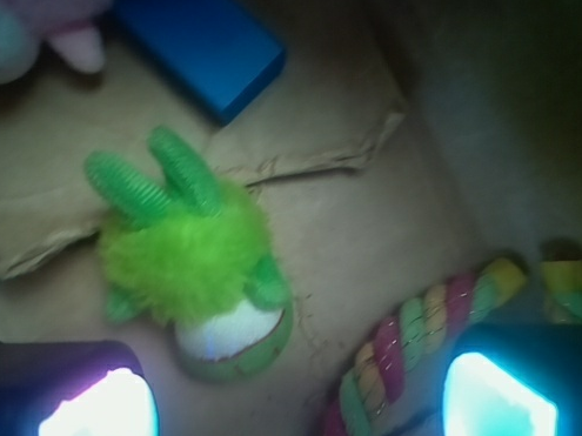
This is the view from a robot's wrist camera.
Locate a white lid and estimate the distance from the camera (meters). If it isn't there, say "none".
none
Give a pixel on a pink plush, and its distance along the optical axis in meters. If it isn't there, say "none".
(2, 11), 0.097 m
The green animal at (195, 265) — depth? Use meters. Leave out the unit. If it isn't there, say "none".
0.097
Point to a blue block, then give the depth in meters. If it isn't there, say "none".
(201, 42), 0.124 m
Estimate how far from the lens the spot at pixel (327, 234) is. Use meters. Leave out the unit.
0.143
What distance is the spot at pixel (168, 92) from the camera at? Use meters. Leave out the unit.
0.137
